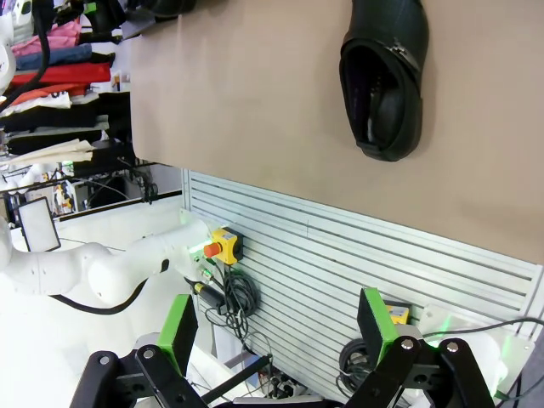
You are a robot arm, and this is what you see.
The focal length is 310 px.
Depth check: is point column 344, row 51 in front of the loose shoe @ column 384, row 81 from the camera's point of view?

yep

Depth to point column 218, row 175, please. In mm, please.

Around 639 mm.

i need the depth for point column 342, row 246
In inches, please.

Somewhere near 24.8 in.

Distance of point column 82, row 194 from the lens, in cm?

I'd say 317.5 cm.

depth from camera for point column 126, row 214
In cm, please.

It's about 114.1 cm away.

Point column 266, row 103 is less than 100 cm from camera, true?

yep

